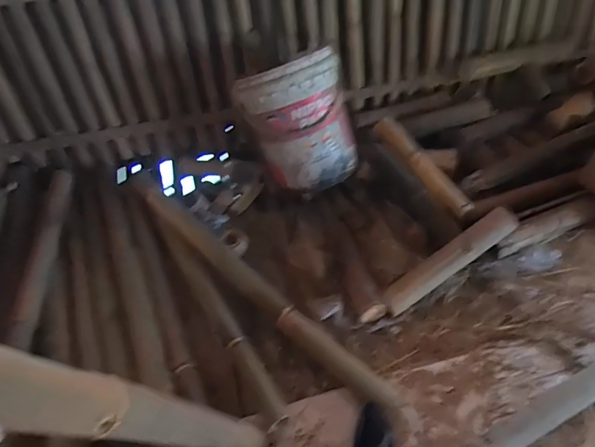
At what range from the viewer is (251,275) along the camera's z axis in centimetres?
117.0

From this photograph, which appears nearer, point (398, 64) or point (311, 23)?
point (311, 23)

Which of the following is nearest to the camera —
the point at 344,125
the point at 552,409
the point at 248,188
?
the point at 552,409

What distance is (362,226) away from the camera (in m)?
1.269

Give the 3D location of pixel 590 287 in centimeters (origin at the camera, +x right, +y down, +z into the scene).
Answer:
(76.3, 16.8, 106.3)

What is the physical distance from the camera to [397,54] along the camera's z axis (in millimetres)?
1459

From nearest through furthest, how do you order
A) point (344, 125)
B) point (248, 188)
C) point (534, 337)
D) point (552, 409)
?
point (552, 409) < point (534, 337) < point (344, 125) < point (248, 188)

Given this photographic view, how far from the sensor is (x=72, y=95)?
144.1cm

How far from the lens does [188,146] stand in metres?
1.573

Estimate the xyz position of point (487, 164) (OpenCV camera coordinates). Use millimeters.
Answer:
(611, -190, 1312)

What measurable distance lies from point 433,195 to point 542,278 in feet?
1.248

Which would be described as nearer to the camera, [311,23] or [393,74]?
[311,23]

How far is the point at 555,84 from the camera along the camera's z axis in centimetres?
153.4

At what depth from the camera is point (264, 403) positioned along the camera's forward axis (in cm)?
94.6

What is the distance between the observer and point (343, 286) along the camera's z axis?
1.093 m

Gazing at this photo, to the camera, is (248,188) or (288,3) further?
(248,188)

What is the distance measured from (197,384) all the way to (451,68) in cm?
138.1

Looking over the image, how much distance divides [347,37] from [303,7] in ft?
0.602

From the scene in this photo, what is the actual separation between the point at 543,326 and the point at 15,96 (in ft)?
5.404

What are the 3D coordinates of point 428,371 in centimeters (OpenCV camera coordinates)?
(32.2, 36.4, 100.3)

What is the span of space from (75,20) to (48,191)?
1.817ft

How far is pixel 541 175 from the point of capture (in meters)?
1.301

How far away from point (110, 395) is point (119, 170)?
1.269 meters
